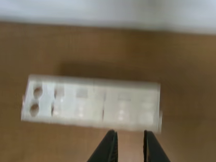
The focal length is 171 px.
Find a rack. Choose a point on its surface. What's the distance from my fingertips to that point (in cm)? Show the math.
Where the fingertips would meet: pixel (131, 141), depth ≈ 9.9 cm
Rack: pixel (92, 103), depth ≈ 22.4 cm
Forward = object depth - fingertip depth = 22.4 - 9.9 = 12.5 cm
Right of the fingertips ≈ -5.0 cm
Down from the fingertips ≈ -1.0 cm
Distance = √(forward² + right² + down²) = √(12.5² + (-5.0)² + (-1.0)²) = 13.5 cm
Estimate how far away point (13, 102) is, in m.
0.318
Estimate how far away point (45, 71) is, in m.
0.327
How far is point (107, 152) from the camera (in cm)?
7.3
